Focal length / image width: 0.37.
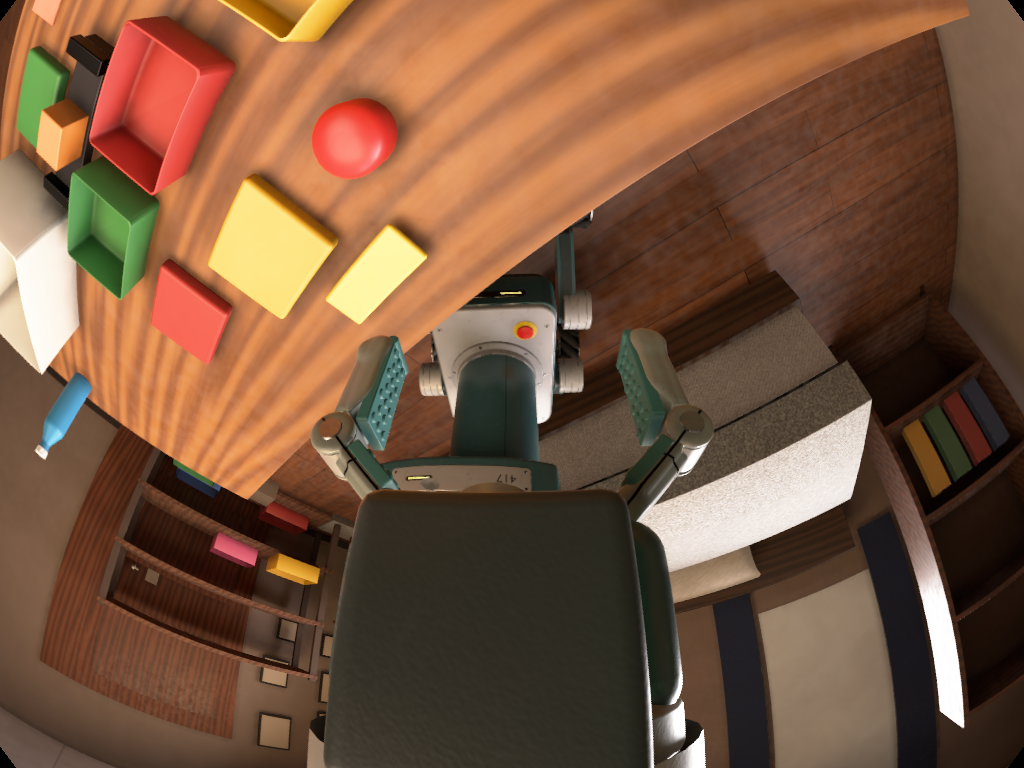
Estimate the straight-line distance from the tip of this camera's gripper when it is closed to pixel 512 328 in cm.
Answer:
63.9

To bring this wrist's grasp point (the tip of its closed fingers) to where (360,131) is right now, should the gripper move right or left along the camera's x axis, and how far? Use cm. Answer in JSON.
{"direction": "left", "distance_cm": 11.4}

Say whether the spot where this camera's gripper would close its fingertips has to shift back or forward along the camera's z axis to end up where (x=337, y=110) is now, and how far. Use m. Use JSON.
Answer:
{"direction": "forward", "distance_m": 0.092}

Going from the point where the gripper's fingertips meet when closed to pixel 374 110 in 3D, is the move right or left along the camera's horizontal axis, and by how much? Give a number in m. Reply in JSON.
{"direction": "left", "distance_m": 0.104}

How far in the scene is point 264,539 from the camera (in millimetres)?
2559

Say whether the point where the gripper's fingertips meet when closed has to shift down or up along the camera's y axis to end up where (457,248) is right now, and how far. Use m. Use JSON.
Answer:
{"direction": "up", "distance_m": 0.119}

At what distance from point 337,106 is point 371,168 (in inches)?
2.41

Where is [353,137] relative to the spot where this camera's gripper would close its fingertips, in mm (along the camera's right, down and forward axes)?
(-120, -175, 107)

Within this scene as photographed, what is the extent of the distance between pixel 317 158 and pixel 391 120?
0.067 meters

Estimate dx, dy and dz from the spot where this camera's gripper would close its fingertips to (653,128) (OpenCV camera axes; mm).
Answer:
(120, -204, 134)

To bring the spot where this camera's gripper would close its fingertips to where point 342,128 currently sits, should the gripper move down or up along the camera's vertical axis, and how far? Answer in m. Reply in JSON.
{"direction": "up", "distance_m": 0.182}

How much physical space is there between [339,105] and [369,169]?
61mm

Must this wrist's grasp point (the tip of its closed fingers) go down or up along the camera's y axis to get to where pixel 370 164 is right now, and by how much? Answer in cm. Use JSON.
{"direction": "up", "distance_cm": 16.1}

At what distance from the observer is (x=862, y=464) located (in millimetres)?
1593

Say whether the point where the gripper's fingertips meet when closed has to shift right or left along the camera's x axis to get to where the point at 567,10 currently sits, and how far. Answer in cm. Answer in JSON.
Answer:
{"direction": "right", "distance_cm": 4.2}

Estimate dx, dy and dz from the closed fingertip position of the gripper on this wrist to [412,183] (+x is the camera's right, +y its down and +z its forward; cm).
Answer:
(-8.8, -16.6, 17.5)

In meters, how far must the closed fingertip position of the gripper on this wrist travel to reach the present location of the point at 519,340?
0.660

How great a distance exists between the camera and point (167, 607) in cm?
159.6

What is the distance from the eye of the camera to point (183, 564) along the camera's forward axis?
1.872 metres

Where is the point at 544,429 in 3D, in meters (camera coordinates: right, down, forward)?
(0.126, 0.176, 1.450)
